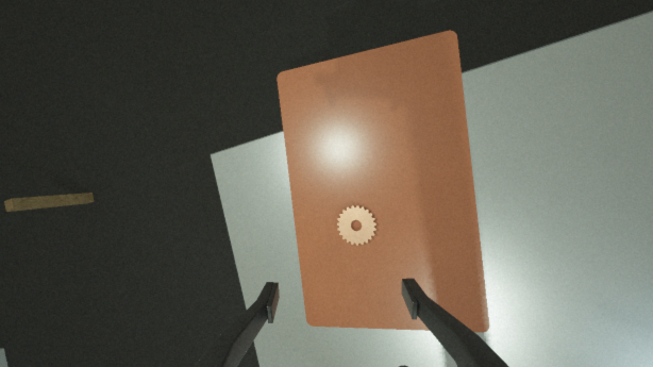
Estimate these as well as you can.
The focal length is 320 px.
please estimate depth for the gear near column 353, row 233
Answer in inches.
The depth is 17.5in.

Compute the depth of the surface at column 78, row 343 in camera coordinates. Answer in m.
Looks like 1.794m.

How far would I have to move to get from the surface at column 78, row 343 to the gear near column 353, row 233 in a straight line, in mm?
Straight line: 2160mm.

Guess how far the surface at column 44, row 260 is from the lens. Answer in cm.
Somewhere near 185.0cm.

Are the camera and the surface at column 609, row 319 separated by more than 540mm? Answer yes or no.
no

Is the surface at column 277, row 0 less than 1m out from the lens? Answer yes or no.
no

